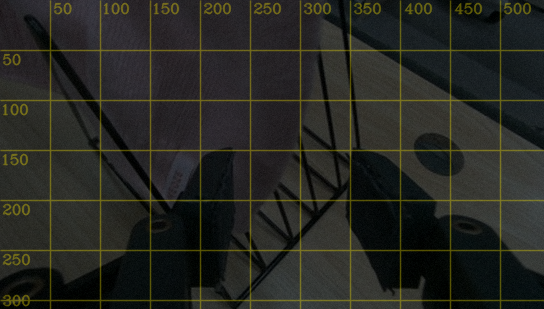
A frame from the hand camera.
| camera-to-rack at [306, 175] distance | 28 cm. |
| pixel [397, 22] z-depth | 138 cm. |
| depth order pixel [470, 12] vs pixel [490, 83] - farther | Pixel [470, 12]. |
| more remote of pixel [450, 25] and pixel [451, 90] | Pixel [450, 25]. |
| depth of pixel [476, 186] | 29 cm. |
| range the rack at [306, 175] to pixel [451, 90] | 115 cm. |
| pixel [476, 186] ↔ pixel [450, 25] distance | 141 cm. |
